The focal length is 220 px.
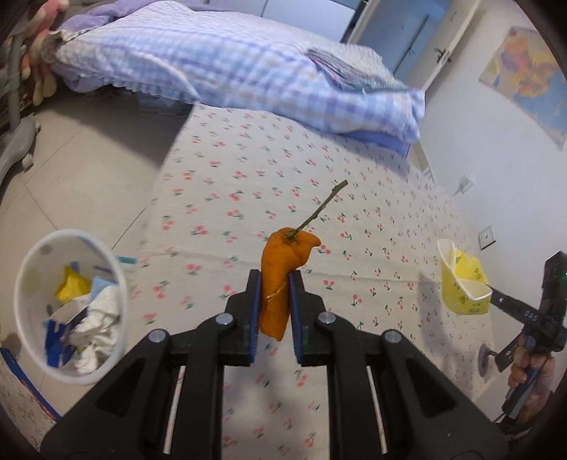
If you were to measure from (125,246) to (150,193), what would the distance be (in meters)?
0.184

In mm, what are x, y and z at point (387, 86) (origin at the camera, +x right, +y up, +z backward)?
(245, 299, -363)

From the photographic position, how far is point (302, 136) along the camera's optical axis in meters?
0.388

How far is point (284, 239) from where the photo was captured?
12.0 centimetres

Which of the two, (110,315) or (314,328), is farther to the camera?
(110,315)

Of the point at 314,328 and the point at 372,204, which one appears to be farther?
the point at 372,204

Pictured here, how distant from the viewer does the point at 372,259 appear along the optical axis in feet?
0.929

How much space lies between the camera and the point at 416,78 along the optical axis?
1634mm

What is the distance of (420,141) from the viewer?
1529 mm

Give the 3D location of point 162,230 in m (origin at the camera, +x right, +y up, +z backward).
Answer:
(-0.127, -0.009, -0.223)

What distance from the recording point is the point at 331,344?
0.064 metres

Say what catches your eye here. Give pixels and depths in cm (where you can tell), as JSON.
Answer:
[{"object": "cherry-print bed", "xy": [319, 198]}, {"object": "checked blue quilt", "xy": [230, 64], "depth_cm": 40.3}, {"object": "cup", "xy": [460, 283]}, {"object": "white trash bin", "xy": [69, 311]}, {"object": "orange peel", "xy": [283, 275], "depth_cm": 11.0}]

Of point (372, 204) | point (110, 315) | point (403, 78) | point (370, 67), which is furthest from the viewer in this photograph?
point (403, 78)

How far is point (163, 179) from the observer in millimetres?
262

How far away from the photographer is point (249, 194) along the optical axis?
27.8 centimetres

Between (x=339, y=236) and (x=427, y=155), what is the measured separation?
1.657m

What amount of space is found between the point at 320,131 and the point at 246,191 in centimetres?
24.5

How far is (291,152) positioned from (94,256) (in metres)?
0.343
